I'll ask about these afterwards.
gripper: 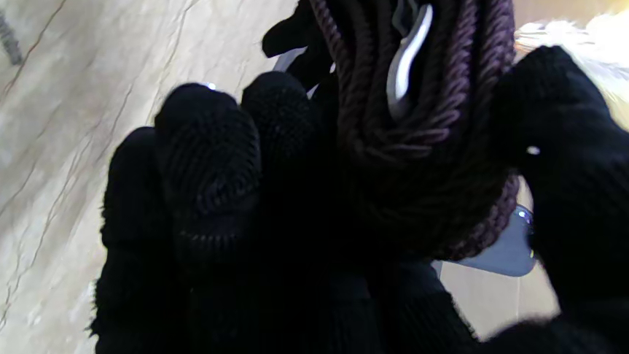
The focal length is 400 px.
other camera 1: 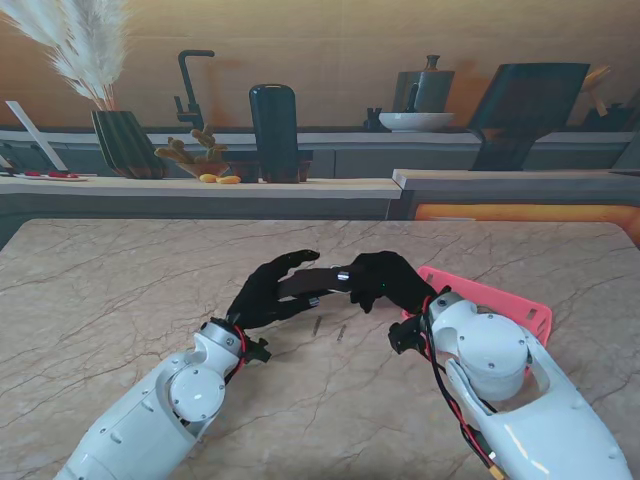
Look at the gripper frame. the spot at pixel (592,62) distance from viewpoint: 56.5 centimeters
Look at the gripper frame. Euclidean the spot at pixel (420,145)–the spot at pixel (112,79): 29.8 centimeters
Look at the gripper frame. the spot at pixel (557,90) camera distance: 8.0 centimeters
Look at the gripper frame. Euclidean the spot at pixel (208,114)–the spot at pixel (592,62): 67.5 centimeters
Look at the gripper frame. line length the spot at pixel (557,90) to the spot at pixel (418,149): 3.2 centimeters
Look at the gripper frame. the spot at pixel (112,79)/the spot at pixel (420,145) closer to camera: the spot at pixel (420,145)
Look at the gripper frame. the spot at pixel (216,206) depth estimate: 7.3 centimeters
